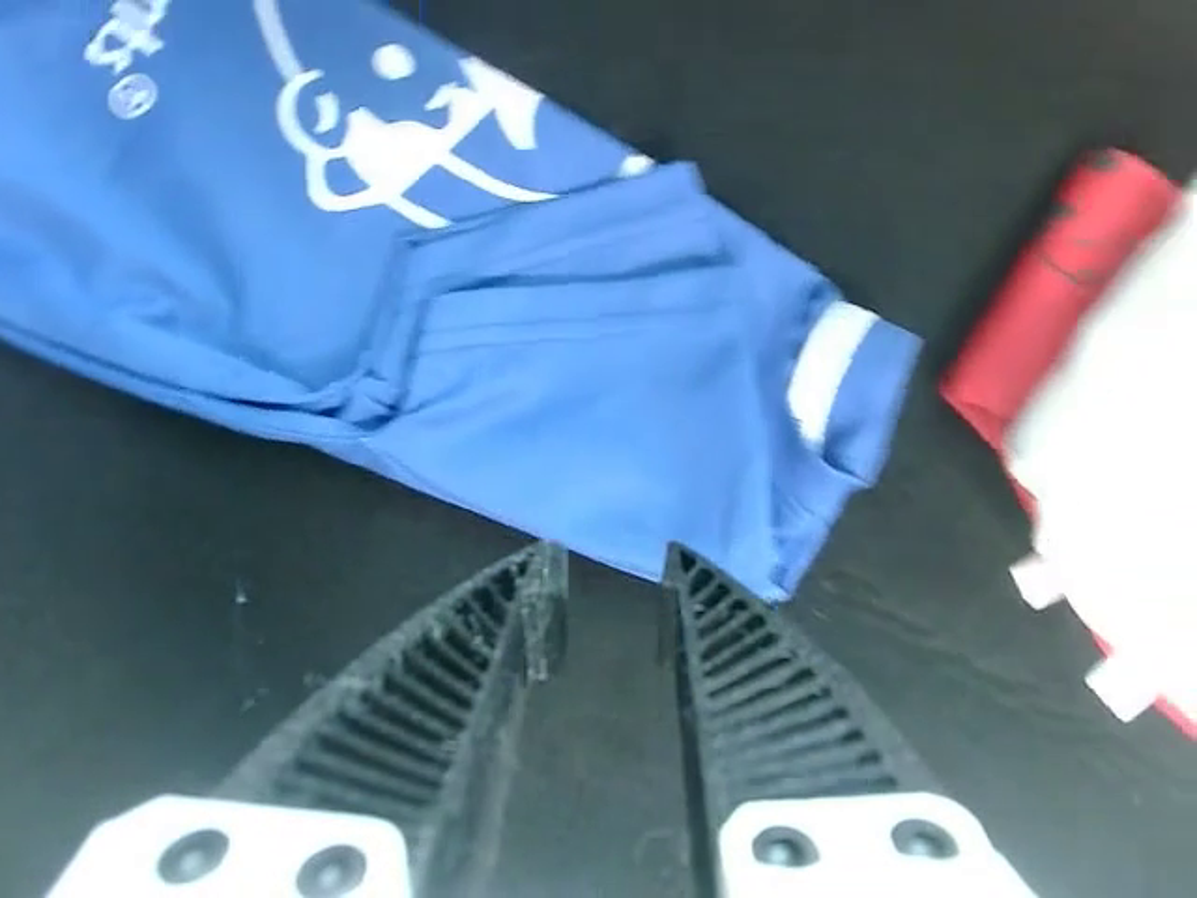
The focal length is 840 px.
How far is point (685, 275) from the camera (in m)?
0.289
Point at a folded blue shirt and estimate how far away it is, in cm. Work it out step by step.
Position in the image: (470, 281)
Edge pixels: (359, 464), (500, 71)
Size in pixels = √((500 − 359)² + (464 − 71)²) = 418 px
Physical size ≈ 13.8 cm
Distance from the camera = focal length × physical size ÷ size in pixels = 840 × 13.8 ÷ 418 = 27.7 cm
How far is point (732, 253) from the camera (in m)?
0.290
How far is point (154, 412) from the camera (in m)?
0.278
